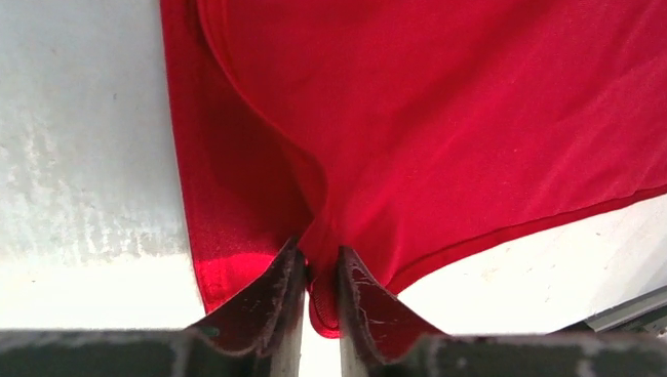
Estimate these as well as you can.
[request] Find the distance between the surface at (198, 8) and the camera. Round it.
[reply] ~0.10 m
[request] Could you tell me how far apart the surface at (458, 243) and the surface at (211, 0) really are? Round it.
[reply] ~0.15 m
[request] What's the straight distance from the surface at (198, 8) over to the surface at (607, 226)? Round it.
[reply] ~0.29 m
